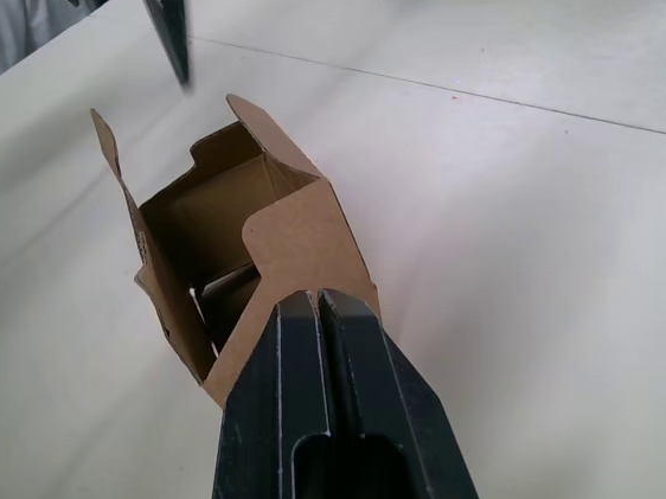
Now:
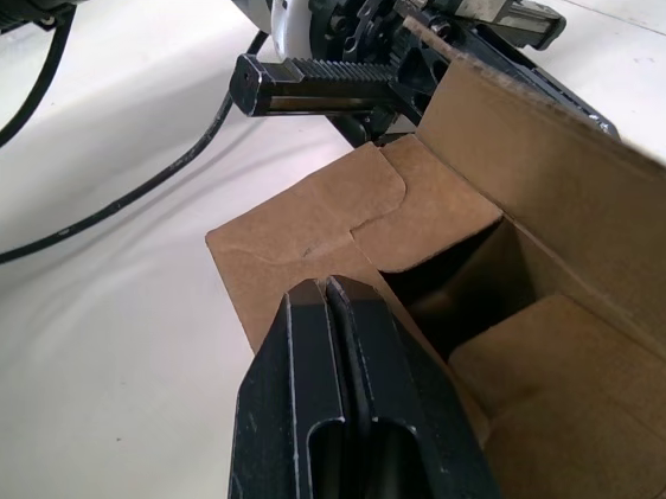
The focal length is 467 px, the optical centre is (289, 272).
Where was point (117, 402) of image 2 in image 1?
[93, 408]
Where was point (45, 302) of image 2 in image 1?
[9, 375]
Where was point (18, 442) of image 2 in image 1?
[28, 468]
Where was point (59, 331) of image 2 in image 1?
[29, 388]
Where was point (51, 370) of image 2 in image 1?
[34, 414]
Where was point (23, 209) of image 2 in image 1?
out of view
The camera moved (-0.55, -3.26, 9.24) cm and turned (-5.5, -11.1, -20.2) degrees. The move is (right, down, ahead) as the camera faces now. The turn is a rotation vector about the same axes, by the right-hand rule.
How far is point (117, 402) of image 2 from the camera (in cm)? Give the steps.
In image 1: (93, 408)
Lens distortion: small
Without the rotation = (93, 408) rotated by (5.5, 11.1, 20.2) degrees = (169, 300)
Shift in y = 300 − 402 = -102 px
Pixels from centre = 300 − 272 = 28 px
Depth = (focal length × move down − pixels from centre × move ahead) ÷ shift = (467 × (-3.26) − 28 × 9.24) ÷ (-102) = (-1522.42 − 258.72) ÷ (-102) = -1781.14 ÷ (-102) = 17.5 cm
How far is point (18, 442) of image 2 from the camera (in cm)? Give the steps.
In image 1: (28, 468)
Lens distortion: small
Without the rotation = (28, 468) rotated by (5.5, 11.1, 20.2) degrees = (103, 328)
Shift in y = 328 − 442 = -114 px
Pixels from centre = 328 − 272 = 56 px
Depth = (focal length × move down − pixels from centre × move ahead) ÷ shift = (467 × (-3.26) − 56 × 9.24) ÷ (-114) = (-1522.42 − 517.44) ÷ (-114) = -2039.86 ÷ (-114) = 17.9 cm
